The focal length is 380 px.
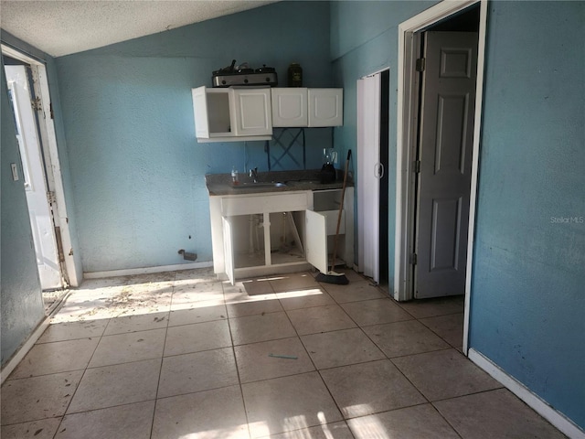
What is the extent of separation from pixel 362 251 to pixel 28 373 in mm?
2785

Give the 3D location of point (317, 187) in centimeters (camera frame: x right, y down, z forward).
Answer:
(25, -32, 379)

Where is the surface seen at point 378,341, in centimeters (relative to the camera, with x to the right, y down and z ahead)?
(58, 82, 259)

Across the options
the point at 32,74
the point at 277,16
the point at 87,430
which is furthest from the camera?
the point at 277,16

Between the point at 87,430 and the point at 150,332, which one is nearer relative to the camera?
the point at 87,430

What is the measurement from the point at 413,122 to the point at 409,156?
257 millimetres

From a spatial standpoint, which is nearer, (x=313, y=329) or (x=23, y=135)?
(x=313, y=329)

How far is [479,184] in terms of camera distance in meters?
2.14

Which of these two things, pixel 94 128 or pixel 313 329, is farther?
pixel 94 128

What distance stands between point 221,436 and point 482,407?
1302 millimetres

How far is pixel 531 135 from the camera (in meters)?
1.79

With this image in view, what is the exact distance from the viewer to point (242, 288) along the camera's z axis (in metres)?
3.60

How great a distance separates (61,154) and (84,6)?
1469 mm

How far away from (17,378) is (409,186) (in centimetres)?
290

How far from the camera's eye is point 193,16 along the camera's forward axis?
11.6ft

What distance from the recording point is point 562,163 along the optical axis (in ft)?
5.40

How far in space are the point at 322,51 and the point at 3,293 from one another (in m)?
3.53

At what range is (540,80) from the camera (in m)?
1.73

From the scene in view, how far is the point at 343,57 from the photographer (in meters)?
3.86

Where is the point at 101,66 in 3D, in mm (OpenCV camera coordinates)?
(-1814, -1450, 3637)

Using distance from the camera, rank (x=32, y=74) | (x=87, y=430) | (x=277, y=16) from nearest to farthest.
(x=87, y=430), (x=32, y=74), (x=277, y=16)

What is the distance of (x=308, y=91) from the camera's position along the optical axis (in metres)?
3.82

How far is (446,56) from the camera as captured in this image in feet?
9.23
